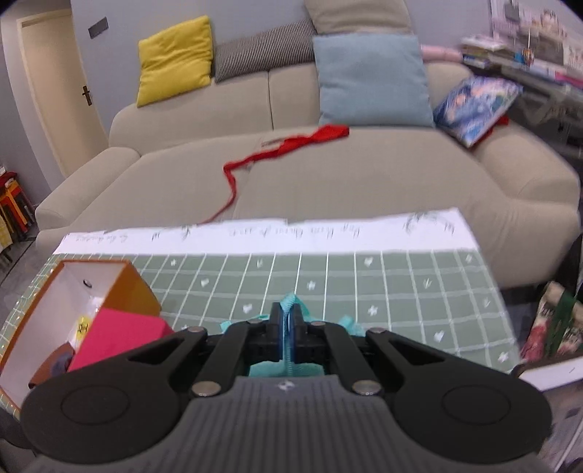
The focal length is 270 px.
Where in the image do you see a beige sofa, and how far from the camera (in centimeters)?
(328, 175), 65.9 centimeters

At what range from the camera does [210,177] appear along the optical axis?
778 mm

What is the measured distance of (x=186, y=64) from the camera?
1001 millimetres

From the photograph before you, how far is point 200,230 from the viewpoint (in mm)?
578

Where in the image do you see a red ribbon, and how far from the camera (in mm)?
[292, 146], 770 mm

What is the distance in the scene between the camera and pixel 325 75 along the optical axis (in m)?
0.87

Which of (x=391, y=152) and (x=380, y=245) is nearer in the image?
(x=380, y=245)

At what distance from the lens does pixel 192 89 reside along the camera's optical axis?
1053 mm

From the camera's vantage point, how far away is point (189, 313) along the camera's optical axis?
41.0 cm

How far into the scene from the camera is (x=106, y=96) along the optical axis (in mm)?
1222

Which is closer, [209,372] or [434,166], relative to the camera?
[209,372]

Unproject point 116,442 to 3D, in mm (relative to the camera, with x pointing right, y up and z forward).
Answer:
(-35, -40, 36)

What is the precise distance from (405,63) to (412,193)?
61.1cm

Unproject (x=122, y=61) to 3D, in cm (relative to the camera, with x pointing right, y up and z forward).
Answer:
(-94.3, 105.3, 107.5)

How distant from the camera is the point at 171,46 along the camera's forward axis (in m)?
0.97

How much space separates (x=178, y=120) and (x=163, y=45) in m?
0.44

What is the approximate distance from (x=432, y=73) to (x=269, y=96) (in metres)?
0.70

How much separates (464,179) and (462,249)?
283 mm

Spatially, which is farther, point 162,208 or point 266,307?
point 162,208

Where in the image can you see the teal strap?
(292, 302)
